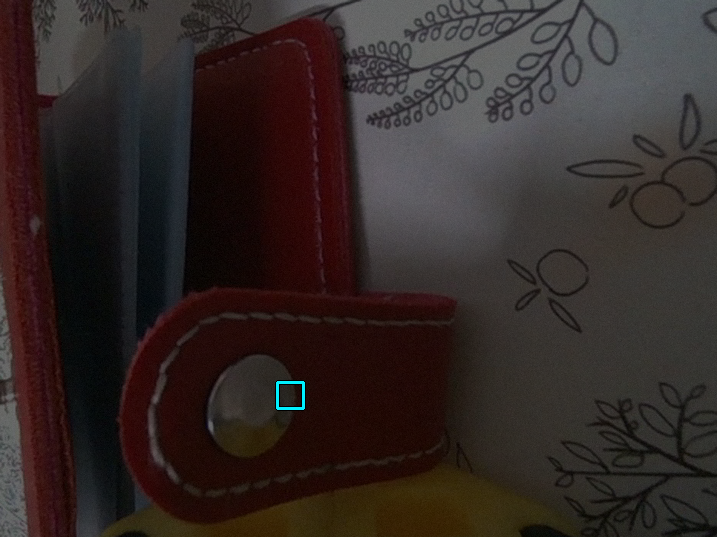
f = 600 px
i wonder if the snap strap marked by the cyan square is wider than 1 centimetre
Yes.
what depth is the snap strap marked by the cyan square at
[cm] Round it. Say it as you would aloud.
Six centimetres.
